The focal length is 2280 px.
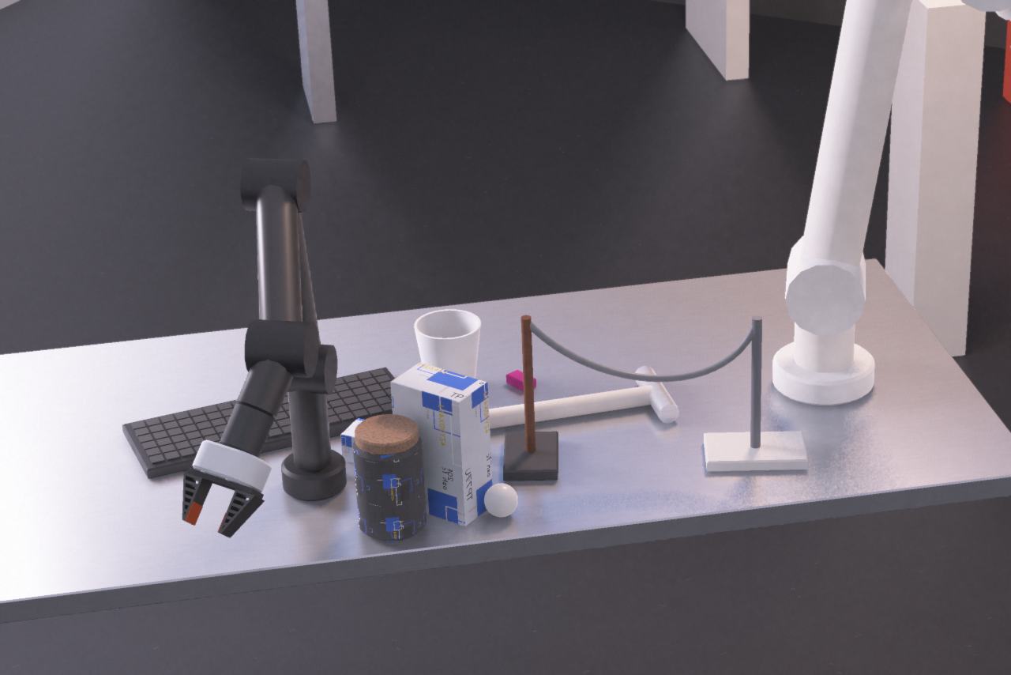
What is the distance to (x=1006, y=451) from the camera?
9.155ft

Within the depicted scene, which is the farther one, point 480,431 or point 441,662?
point 441,662

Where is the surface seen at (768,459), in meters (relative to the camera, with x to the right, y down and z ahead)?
(0.318, 0.148, 2.765)

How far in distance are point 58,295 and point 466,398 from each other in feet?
7.48

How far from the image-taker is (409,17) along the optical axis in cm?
620.9

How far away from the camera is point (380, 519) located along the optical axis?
103.92 inches

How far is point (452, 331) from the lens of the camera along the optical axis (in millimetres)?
2984

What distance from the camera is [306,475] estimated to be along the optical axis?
2.73 metres

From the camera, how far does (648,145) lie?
5.33m

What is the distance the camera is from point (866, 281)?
323.1cm

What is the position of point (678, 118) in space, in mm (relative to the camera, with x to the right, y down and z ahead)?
(415, -525, 5473)

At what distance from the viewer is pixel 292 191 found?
2.52 metres

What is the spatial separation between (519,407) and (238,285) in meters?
1.94

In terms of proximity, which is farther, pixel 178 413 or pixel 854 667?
pixel 854 667

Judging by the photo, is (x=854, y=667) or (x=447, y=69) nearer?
(x=854, y=667)

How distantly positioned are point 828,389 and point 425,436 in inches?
21.99

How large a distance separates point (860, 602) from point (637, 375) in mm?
1003
